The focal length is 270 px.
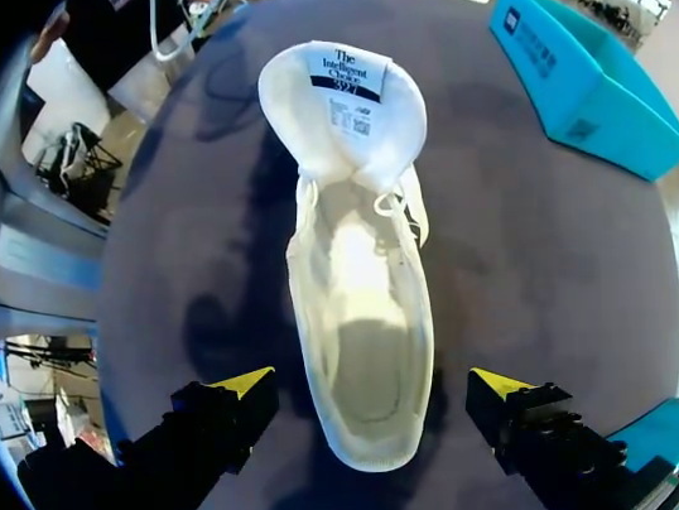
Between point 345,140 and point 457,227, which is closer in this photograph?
point 345,140

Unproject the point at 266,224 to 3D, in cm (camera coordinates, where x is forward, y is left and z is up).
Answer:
(26.1, 7.3, 3.2)

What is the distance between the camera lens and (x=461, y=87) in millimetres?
288

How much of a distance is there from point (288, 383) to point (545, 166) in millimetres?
379

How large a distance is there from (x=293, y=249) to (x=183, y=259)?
21.4cm

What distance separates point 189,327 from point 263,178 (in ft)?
0.581

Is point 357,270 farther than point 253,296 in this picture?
No

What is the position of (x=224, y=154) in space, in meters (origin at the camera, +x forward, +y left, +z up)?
(0.297, 0.148, 0.127)

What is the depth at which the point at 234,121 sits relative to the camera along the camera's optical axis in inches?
12.31

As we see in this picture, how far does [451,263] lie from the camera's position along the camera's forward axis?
228 millimetres

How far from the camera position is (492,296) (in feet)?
0.704

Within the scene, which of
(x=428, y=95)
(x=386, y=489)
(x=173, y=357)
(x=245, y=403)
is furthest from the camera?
(x=428, y=95)

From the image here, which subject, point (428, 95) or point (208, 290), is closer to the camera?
point (208, 290)

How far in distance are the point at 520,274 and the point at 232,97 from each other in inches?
17.49

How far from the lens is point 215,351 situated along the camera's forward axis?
23.3 centimetres

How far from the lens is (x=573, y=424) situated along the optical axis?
0.041 m

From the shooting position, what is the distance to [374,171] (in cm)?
14.5

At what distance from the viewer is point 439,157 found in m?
0.259

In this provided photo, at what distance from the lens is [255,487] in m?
0.189

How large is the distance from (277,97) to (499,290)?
0.234 m

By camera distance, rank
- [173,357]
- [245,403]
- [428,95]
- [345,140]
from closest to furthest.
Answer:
[245,403], [345,140], [173,357], [428,95]

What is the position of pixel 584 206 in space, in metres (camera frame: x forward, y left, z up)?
(0.223, -0.302, 0.071)

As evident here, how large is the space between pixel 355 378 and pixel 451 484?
0.505 feet
